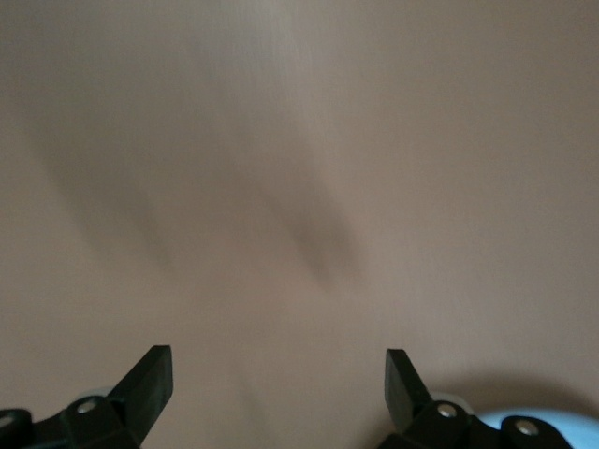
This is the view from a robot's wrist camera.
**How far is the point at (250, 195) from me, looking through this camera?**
0.223m

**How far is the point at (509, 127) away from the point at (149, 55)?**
0.221m

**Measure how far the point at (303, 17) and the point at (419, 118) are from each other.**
0.091m

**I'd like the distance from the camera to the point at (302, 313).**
0.226m

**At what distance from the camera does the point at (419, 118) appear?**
0.214m

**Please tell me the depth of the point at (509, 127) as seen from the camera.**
0.212m

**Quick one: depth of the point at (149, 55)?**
0.220m

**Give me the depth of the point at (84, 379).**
0.236m

